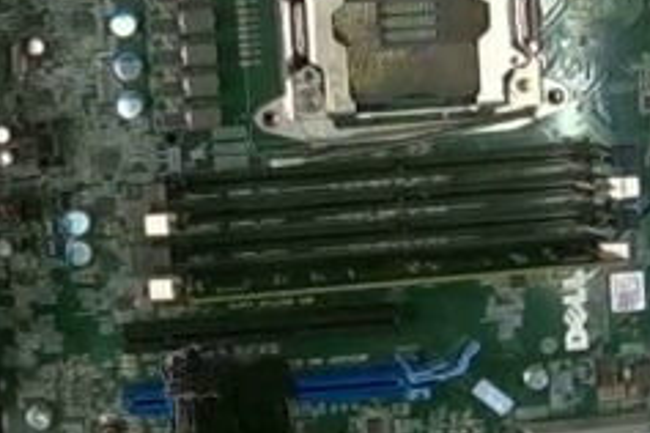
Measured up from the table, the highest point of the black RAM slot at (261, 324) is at 1.9 centimeters.
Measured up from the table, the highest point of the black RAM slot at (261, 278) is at 4.0 centimeters.
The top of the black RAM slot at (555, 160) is 2.8 centimeters above the table.
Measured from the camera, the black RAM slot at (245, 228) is 34.8 centimeters away.
